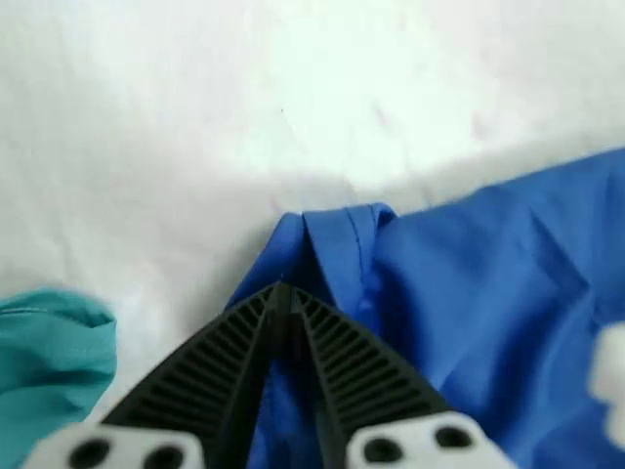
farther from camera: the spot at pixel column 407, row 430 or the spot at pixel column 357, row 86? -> The spot at pixel column 357, row 86
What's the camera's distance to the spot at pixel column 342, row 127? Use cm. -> Approximately 14.2 cm
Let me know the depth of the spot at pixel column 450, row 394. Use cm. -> Approximately 14.9 cm
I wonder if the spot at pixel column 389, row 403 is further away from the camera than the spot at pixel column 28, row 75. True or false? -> False
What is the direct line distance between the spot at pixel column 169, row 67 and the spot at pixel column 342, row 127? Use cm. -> Approximately 5.6 cm
